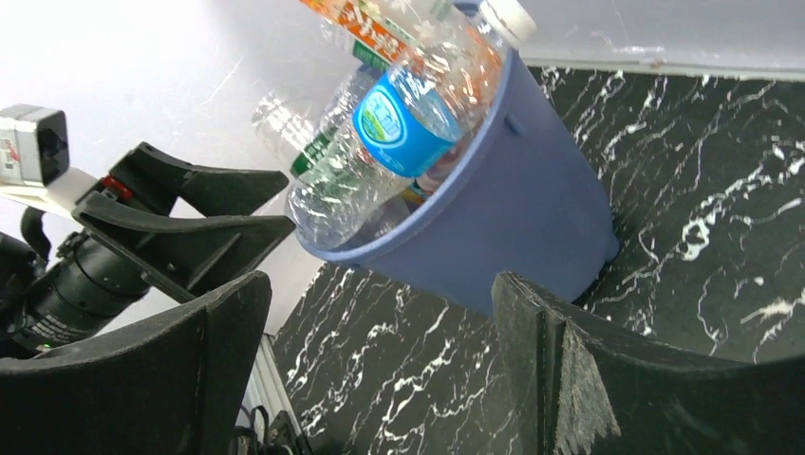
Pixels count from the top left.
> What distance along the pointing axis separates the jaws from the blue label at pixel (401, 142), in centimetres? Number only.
12.4
